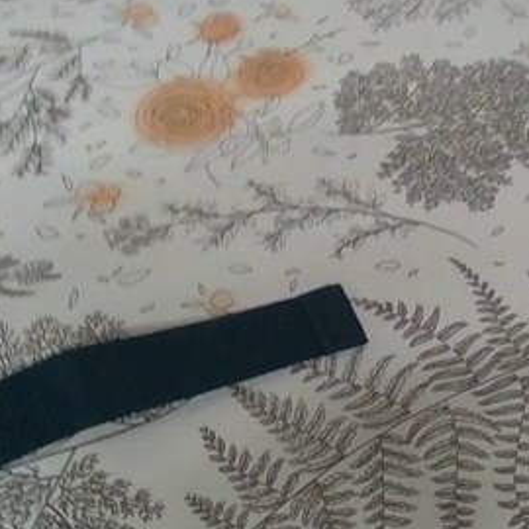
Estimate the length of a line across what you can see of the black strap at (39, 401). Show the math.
Physical size ≈ 2.4 cm
Opposite edges: (28, 369), (54, 441)
Apparent size = √((54 - 28)² + (441 - 369)²) = 77 px
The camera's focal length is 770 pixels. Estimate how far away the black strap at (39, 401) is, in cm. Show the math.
Distance = focal length · physical size / apparent size = 770 · 2.4 / 77 = 24.0 cm
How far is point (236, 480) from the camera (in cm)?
22.3
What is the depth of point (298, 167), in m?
0.29
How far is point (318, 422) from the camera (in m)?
0.23
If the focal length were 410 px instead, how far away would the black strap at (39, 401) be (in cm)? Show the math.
Distance = focal length · physical size / apparent size = 410 · 2.4 / 77 = 12.8 cm
